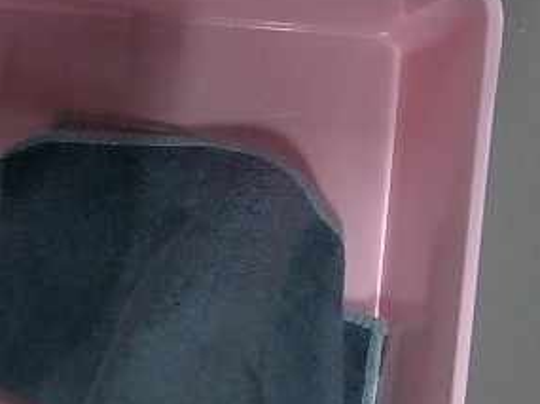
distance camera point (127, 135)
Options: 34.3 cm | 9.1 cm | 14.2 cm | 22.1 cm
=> 34.3 cm
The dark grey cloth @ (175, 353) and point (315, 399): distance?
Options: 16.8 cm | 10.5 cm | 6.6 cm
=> 6.6 cm
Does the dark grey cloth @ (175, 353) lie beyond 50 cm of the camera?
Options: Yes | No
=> No
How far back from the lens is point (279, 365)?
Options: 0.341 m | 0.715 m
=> 0.341 m
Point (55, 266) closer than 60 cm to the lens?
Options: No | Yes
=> Yes
